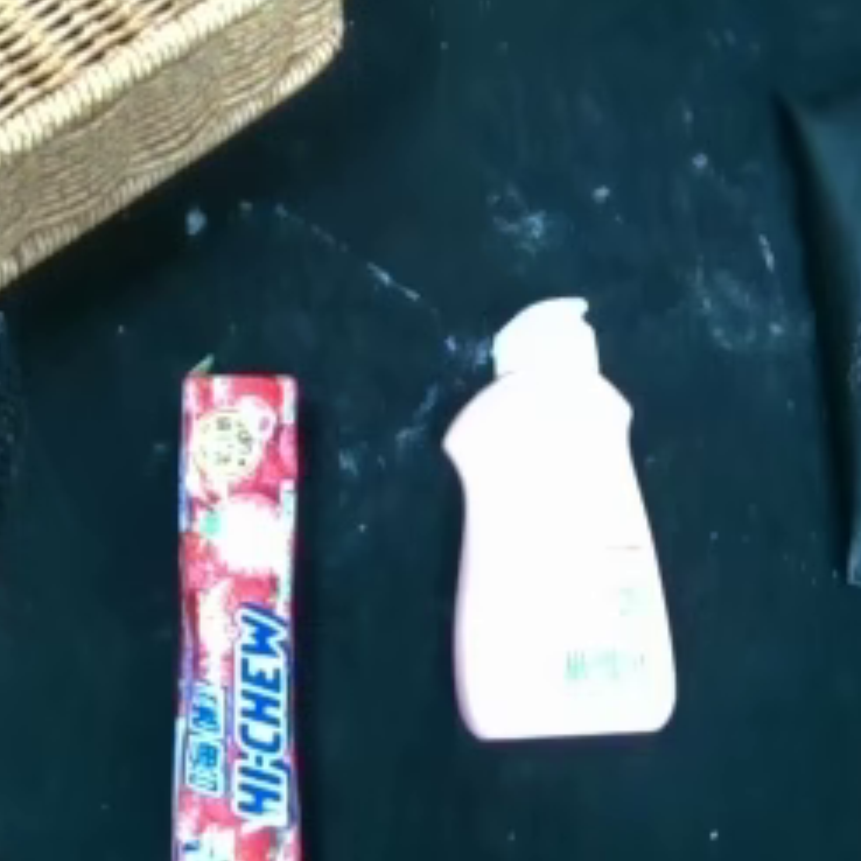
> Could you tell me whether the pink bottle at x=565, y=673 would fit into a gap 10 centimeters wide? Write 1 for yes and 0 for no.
1
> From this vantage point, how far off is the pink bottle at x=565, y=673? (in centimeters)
27.3 centimeters
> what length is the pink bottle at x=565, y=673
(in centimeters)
11.4 centimeters
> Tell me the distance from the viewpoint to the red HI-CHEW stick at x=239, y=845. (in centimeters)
26.2 centimeters
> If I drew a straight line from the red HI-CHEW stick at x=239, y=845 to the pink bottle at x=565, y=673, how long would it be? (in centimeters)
8.7 centimeters
